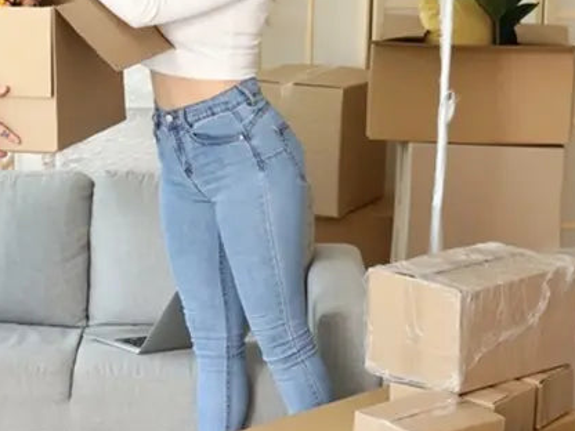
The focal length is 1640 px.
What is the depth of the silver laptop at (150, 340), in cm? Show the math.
Edges: (94, 340), (178, 294)
True span ≈ 19.6 cm
Span in the image = √((178 - 94)² + (340 - 294)²) = 96 px
Depth = focal length × true span / span in the image = 1640 × 19.6 / 96 = 334.8 cm
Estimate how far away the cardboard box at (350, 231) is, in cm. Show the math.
Edges: (315, 232), (392, 232)
True span ≈ 22.0 cm
Span in the image = 392 - 315 = 77 px
Depth = focal length × true span / span in the image = 1640 × 22.0 / 77 = 468.6 cm
